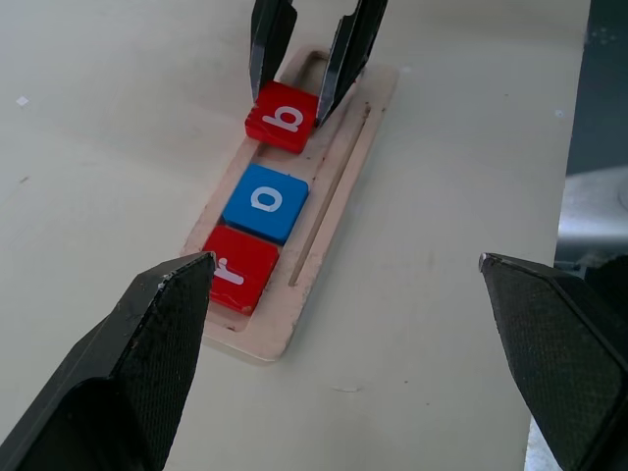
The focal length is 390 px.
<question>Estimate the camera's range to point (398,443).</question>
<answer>5.7 inches</answer>
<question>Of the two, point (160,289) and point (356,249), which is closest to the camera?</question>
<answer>Point (160,289)</answer>
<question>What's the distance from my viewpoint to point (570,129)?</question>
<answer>8.2 inches</answer>
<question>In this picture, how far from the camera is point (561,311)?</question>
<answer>2.7 inches</answer>
